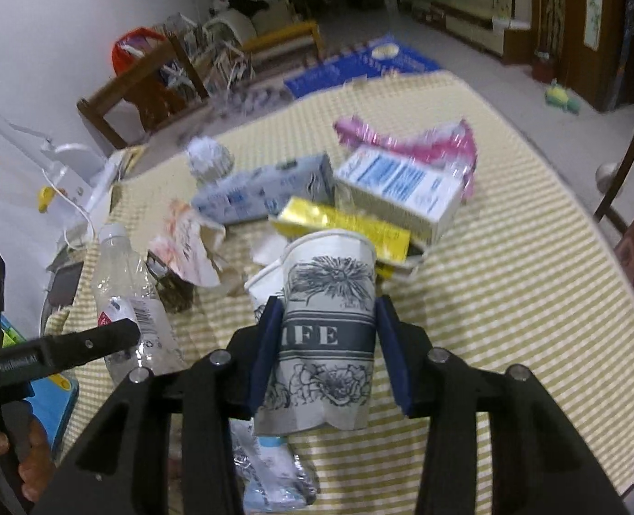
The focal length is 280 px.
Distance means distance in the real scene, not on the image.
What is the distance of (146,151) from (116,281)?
506 millimetres

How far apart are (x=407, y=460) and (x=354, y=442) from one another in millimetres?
41

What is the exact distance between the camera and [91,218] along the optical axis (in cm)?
39.4

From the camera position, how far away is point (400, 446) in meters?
0.159

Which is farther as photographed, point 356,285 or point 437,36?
point 437,36

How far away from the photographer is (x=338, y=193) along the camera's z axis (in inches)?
11.28

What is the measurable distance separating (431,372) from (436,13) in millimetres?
3541

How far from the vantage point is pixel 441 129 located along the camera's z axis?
0.228m

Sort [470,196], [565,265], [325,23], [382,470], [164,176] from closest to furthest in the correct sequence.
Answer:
[382,470] → [565,265] → [470,196] → [164,176] → [325,23]

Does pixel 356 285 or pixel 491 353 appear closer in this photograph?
pixel 356 285

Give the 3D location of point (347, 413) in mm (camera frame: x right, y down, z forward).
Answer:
(11, 58, 92)

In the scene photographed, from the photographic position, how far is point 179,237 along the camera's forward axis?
0.786 feet

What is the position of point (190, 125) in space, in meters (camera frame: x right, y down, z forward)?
(-0.282, -0.282, 0.523)

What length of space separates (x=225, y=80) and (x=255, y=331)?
150.4cm

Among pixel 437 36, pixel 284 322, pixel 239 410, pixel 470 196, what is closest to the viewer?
pixel 239 410

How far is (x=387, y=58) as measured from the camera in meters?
0.416

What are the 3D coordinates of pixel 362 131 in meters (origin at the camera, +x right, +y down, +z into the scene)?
(0.045, -0.125, 0.258)

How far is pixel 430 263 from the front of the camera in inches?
8.70

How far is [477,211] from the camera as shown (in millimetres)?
229

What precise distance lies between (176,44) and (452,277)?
1.054 metres

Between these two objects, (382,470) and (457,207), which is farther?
(457,207)

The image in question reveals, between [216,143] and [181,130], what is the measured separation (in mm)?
271

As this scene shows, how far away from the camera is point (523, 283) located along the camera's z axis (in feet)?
0.605
